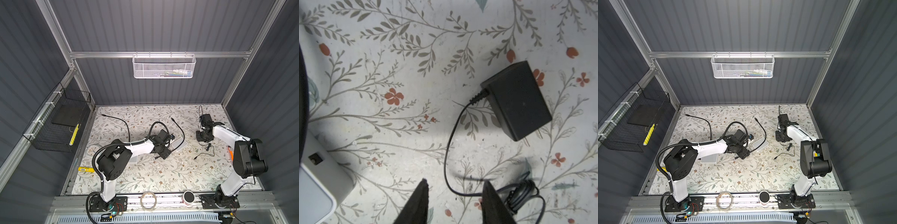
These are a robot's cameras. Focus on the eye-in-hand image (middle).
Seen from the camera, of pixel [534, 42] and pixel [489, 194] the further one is pixel [534, 42].
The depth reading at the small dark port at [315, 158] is 12.9 centimeters.
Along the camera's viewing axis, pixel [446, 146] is 14.0 centimeters out.
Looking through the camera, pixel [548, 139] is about 14.1 centimeters away.
